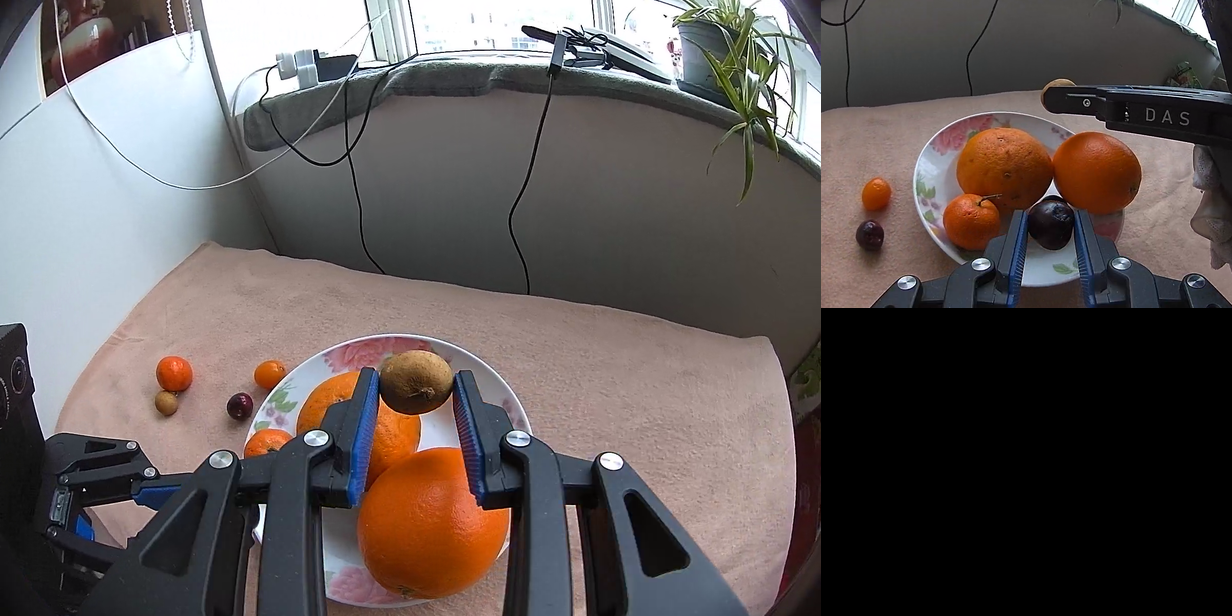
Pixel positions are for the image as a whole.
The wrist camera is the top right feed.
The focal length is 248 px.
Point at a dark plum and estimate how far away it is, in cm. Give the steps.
Location: (1051, 224)
Opposite edges: (1034, 205), (1069, 240)
Apparent span = √((1069 − 1034)² + (240 − 205)²) = 49 px
Real span ≈ 2.4 cm
Depth = focal length × real span ÷ apparent span = 248 × 2.4 ÷ 49 = 12.1 cm
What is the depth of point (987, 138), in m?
0.177
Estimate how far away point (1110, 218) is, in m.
0.196
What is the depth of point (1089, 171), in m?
0.169
